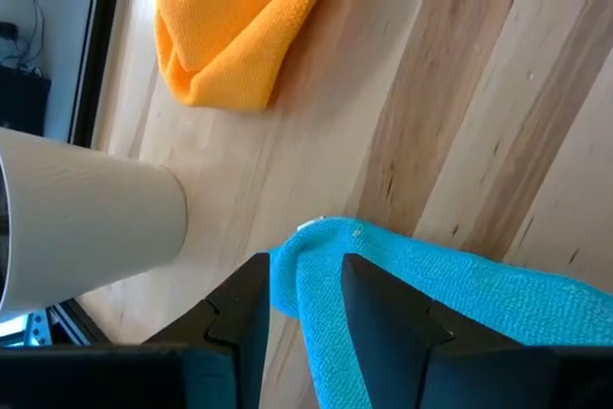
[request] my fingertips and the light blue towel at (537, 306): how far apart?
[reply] The fingertips are 9.9 centimetres from the light blue towel at (537, 306).
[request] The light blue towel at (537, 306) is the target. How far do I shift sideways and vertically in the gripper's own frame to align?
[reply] The sideways and vertical offset from the gripper's axis to the light blue towel at (537, 306) is 9.1 centimetres to the right and 3.0 centimetres down.
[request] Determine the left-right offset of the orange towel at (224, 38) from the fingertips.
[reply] Maybe 4.6 centimetres to the left.
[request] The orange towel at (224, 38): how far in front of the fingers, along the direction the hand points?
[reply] About 16.3 centimetres along the axis.
